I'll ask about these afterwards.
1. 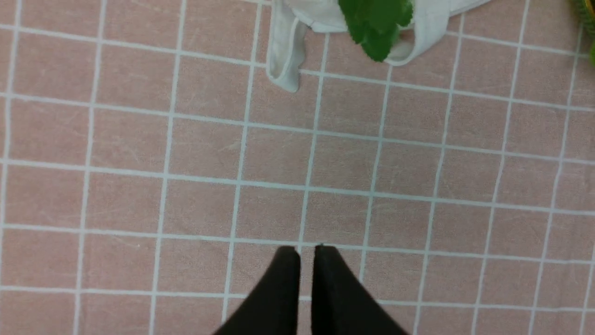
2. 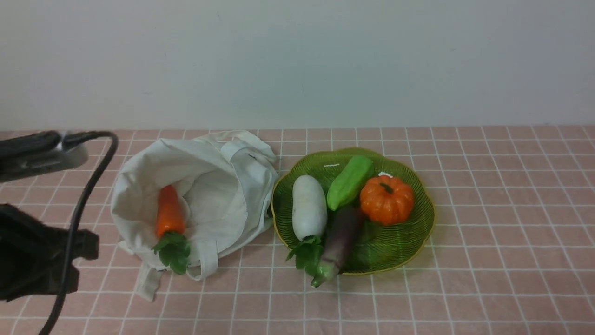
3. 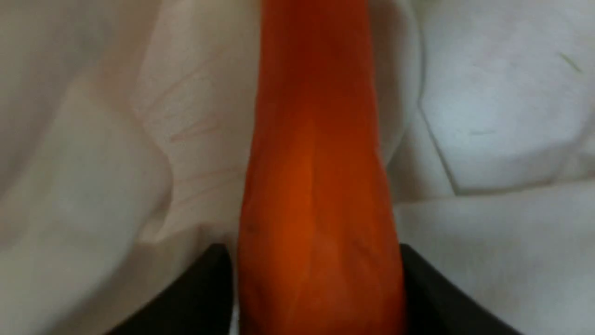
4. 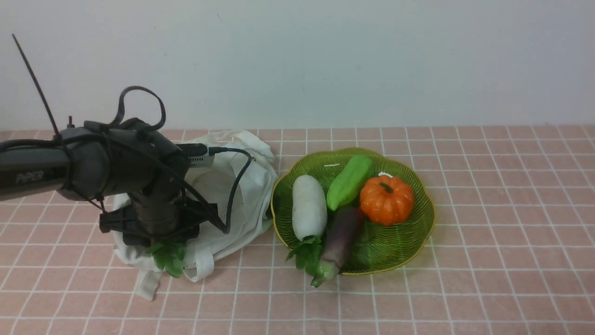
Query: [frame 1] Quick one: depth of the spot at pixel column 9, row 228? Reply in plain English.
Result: The depth of the spot at pixel column 9, row 228 is 0.260 m.
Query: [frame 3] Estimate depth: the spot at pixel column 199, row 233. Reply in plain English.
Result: Along the camera's viewing axis, the spot at pixel column 199, row 233 is 0.143 m out.
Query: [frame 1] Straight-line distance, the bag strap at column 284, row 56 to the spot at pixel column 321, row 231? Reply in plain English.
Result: The bag strap at column 284, row 56 and the spot at pixel column 321, row 231 are 0.121 m apart.
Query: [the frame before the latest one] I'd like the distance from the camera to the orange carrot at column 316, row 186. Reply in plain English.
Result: From the lens, the orange carrot at column 316, row 186 is about 0.083 m away.
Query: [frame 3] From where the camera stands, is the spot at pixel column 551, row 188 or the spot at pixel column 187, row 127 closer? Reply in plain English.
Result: Of the spot at pixel column 551, row 188 and the spot at pixel column 187, row 127, the camera is closer to the spot at pixel column 551, row 188.
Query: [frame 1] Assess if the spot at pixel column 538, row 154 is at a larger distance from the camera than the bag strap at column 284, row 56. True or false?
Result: true
